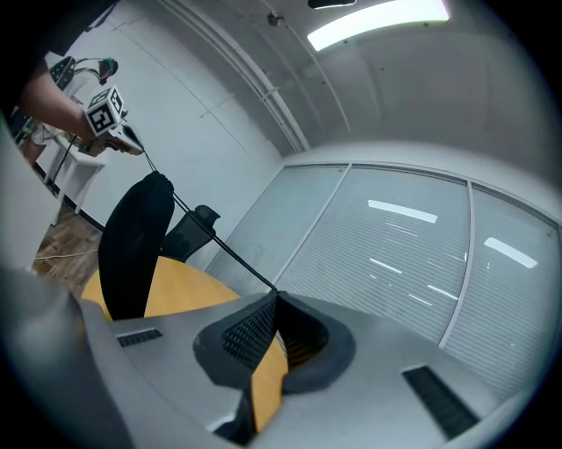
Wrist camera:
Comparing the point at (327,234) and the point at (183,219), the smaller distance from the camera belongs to the point at (327,234).
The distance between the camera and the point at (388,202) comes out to 792 mm.
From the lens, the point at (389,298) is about 527 mm away.
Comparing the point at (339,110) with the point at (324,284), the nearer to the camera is the point at (324,284).
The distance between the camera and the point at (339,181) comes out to 1155 mm.
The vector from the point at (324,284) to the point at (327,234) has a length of 367 mm.
